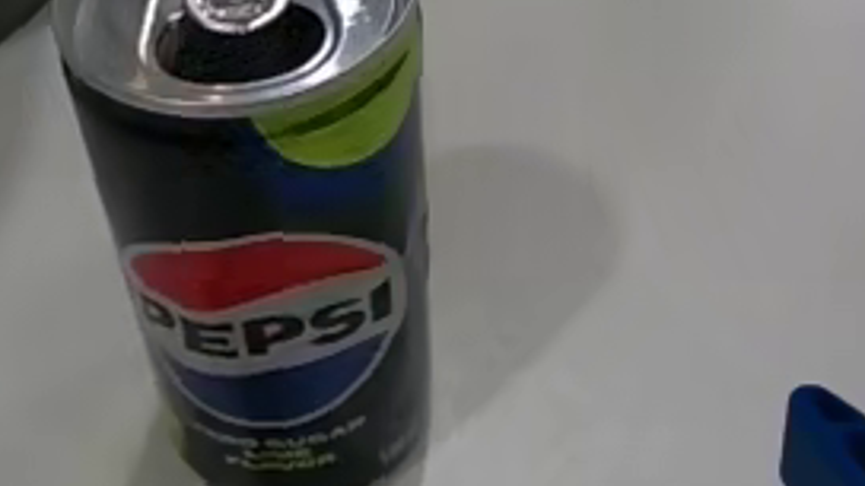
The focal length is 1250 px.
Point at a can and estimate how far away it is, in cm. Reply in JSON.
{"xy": [246, 109], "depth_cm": 16.0}
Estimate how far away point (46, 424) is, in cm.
24.7
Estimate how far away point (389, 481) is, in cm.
23.1
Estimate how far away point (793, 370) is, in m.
0.242
